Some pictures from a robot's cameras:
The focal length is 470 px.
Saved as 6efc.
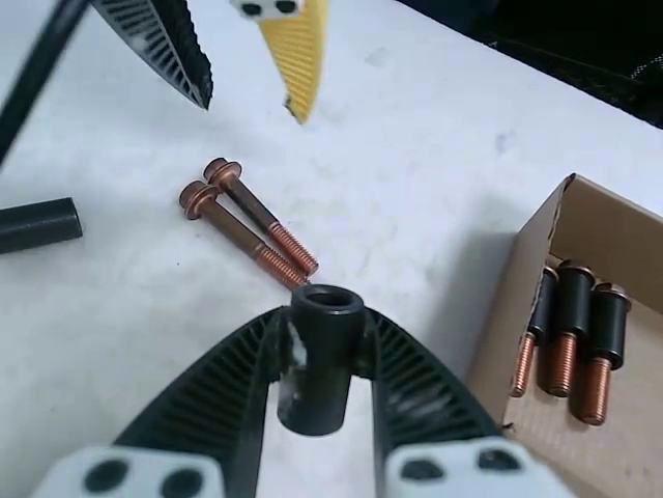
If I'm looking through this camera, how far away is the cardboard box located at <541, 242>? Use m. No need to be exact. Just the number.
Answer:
0.22
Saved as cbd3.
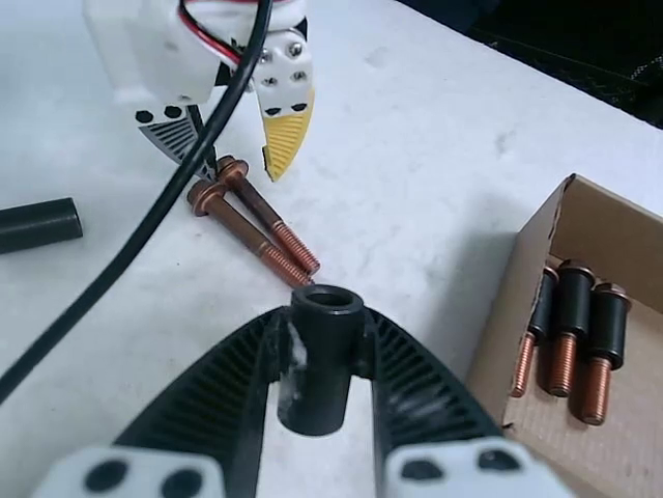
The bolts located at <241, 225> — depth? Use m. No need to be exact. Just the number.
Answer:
0.22
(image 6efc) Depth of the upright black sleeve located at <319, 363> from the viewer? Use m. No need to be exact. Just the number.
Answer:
0.12
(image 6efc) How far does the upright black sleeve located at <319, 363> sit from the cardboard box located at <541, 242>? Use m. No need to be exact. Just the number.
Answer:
0.14
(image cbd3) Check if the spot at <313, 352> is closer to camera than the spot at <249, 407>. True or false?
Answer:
False.
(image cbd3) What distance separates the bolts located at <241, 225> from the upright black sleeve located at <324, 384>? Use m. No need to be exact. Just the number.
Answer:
0.11
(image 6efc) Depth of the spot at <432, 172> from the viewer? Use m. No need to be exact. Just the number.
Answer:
0.29
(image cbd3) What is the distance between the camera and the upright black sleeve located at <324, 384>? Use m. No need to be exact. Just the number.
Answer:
0.13
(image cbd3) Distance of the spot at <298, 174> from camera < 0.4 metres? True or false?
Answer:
True.
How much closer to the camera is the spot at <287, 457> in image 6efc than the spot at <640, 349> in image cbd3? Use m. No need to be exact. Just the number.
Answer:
0.07
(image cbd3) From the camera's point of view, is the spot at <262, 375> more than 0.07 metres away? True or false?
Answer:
True.
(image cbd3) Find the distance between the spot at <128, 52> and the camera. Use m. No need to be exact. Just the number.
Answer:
0.15
